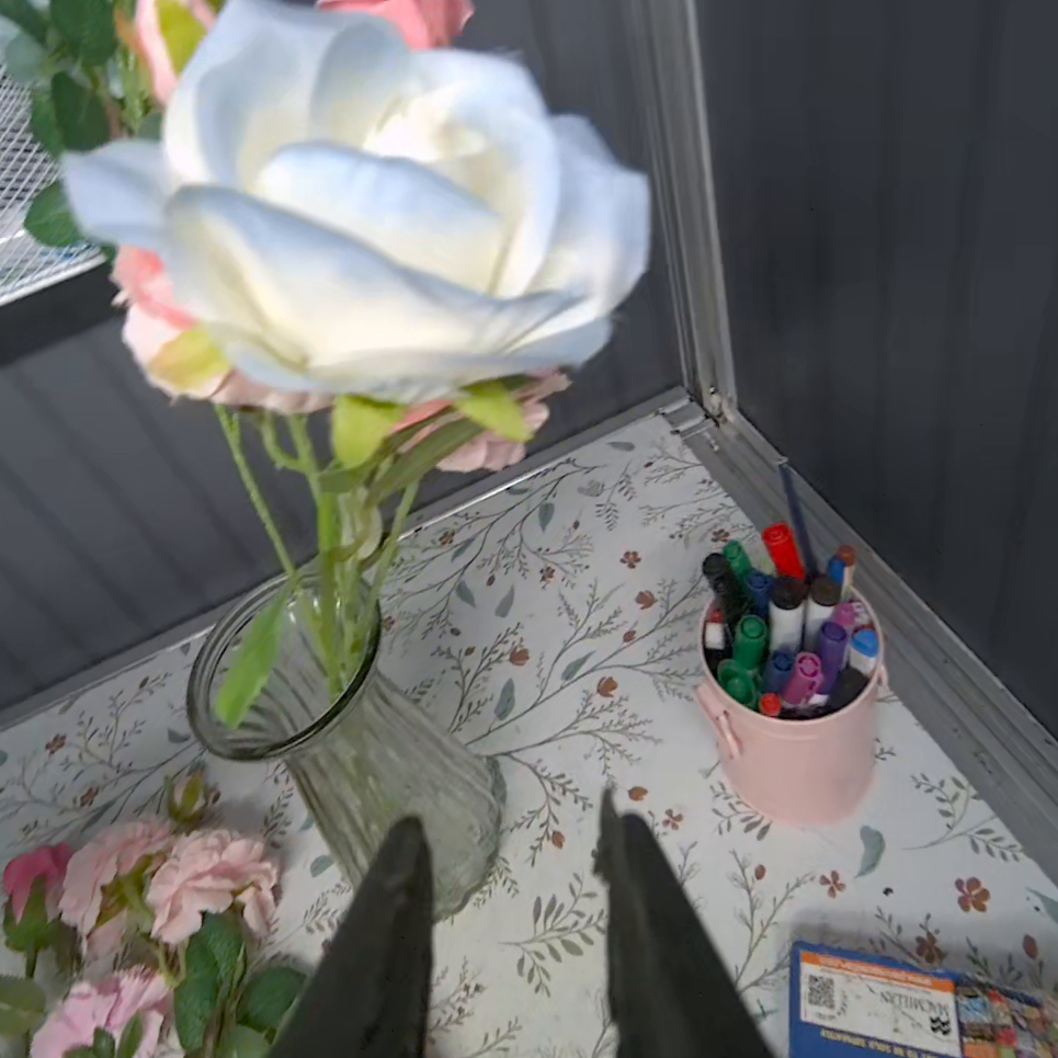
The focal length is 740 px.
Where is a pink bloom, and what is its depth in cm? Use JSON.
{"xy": [219, 871], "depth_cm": 45.9}
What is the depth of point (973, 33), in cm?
31.9
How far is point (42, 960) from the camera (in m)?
0.491
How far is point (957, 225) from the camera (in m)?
0.370
